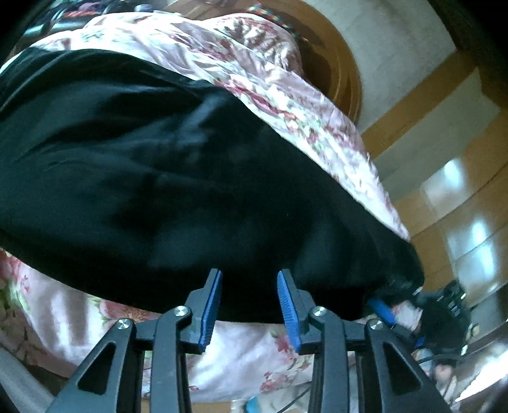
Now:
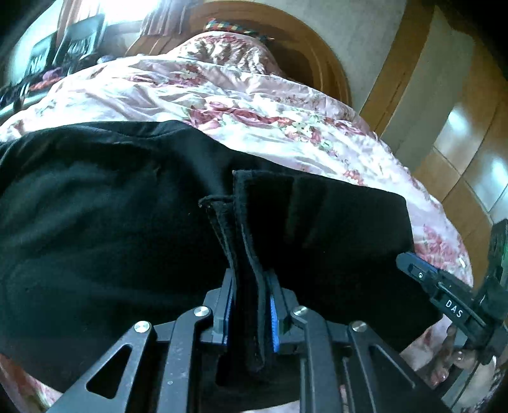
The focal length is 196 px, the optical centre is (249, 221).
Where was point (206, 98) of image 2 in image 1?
[231, 75]
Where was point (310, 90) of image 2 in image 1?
[322, 97]
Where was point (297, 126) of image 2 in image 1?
[299, 124]
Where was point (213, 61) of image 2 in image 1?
[244, 42]
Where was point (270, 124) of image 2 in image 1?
[278, 115]
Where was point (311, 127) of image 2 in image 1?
[311, 129]
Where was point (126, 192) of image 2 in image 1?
[167, 123]
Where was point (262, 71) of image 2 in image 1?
[285, 67]
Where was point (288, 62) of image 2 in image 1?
[311, 65]
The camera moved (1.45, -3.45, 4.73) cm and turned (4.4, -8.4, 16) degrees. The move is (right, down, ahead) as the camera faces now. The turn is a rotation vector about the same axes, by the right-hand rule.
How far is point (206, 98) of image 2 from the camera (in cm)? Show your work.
Same point in image 1: (231, 75)
Lens distortion: too large to triangulate
Depth ≈ 34.8 cm
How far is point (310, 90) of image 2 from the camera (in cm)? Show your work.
Same point in image 1: (322, 97)
Lens distortion: too large to triangulate
Depth ≈ 57.2 cm
